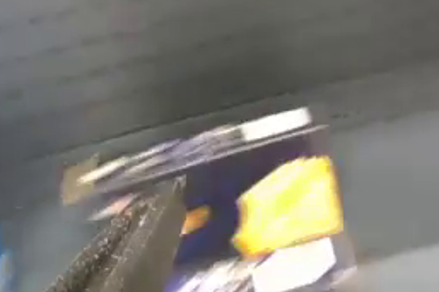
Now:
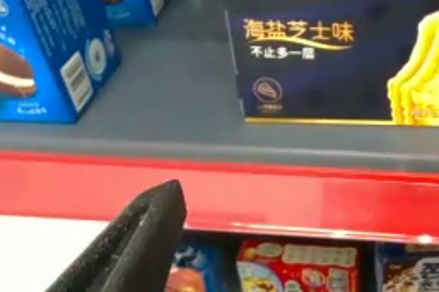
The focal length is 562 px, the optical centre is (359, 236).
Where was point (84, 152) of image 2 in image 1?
out of view
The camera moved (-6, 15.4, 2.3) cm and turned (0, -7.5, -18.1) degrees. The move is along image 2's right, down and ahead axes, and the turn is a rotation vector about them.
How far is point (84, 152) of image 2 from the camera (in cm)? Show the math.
In image 1: out of view, so can't triangulate
Depth by eye ≈ 31.2 cm
